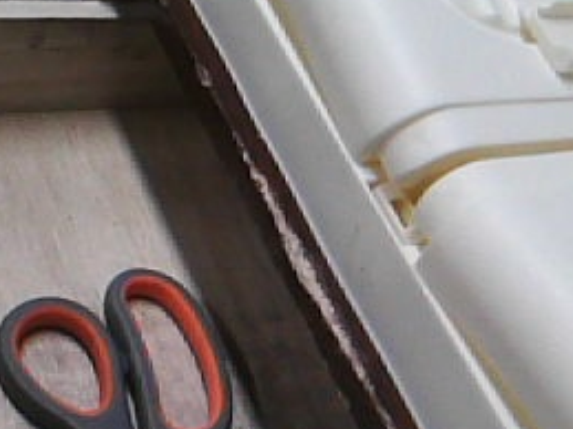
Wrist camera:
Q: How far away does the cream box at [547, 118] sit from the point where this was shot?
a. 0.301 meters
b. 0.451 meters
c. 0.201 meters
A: a
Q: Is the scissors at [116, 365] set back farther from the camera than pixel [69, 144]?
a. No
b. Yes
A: a
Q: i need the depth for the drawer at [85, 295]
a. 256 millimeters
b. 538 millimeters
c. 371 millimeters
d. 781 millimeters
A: c
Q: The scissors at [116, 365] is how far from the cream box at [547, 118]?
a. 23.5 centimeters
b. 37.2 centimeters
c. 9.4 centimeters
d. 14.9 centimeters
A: d
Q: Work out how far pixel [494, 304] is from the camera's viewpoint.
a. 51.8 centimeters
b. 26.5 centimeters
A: b
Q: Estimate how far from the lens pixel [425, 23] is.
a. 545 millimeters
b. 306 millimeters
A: b
